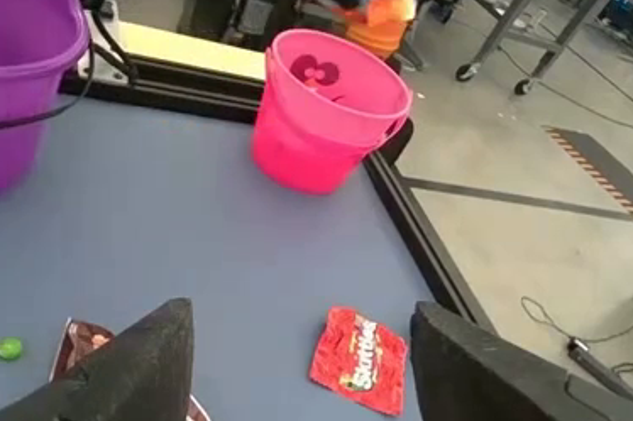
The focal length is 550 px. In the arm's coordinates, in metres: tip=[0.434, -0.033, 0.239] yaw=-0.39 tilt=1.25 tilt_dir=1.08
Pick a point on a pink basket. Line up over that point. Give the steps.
Pink basket: at (322, 112)
Spot straight below the gripper: below the image
Offset right in the image ≈ 0.088 m
Offset up in the image ≈ 0.364 m
Image right, in the arm's axes = (cos(yaw), sin(yaw)) = (cos(-0.39), sin(-0.39)) = (0.925, -0.380)
Image up, in the arm's axes = (-sin(yaw), cos(yaw)) = (0.380, 0.925)
Move = offset right × image right + offset up × image up = 0.088 × (0.925, -0.380) + 0.364 × (0.380, 0.925) = (0.220, 0.303) m
Goal = tip + move = (0.434, -0.033) + (0.220, 0.303) = (0.654, 0.270) m
Distance to move = √(0.220² + 0.303²) = 0.374 m
Lined up before the move (within 0.02 m)? 0.374 ≥ 0.02, so no
